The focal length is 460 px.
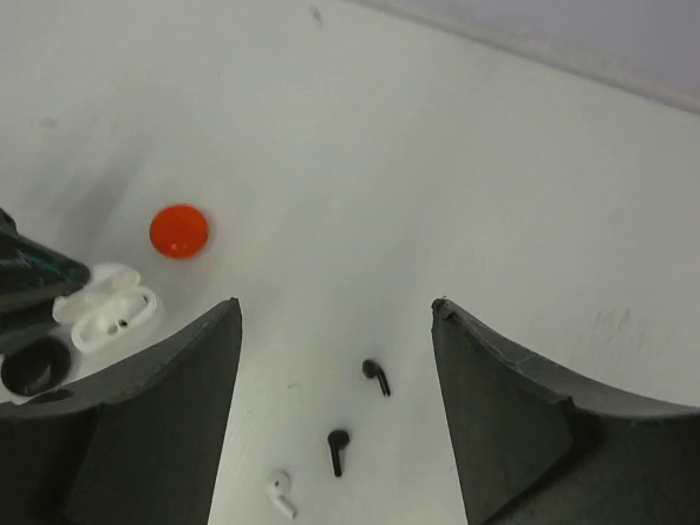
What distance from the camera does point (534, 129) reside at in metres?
0.44

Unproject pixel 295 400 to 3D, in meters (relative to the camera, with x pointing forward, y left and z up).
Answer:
(0.356, 0.042, -0.107)

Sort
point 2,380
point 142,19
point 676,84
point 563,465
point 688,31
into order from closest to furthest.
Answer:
point 563,465
point 2,380
point 688,31
point 676,84
point 142,19

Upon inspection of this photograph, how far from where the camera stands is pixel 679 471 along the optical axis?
47 mm

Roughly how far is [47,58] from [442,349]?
0.53m

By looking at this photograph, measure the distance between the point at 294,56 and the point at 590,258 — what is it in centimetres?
34.5

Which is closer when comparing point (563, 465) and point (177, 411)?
point (563, 465)

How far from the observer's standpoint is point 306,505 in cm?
33.2

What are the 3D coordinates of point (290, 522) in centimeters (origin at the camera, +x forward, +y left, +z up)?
(32.8, 4.2, -18.5)

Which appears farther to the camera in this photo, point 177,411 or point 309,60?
point 309,60

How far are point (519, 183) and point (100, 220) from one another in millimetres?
380

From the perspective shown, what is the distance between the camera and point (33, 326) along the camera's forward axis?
0.822 ft

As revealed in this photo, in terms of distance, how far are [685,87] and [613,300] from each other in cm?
23.1

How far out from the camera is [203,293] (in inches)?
15.13

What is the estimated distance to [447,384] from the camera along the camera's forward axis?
0.13 metres

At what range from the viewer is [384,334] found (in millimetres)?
375

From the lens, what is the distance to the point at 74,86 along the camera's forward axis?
455mm

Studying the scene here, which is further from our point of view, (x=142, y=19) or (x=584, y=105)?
(x=142, y=19)

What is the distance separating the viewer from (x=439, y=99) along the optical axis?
1.487 ft

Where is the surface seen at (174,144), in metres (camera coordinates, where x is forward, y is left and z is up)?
(0.433, 0.167, 0.112)

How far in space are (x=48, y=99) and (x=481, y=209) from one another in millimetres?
436

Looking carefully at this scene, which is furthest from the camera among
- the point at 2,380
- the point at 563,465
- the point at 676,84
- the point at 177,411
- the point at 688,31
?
the point at 676,84

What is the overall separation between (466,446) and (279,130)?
383mm
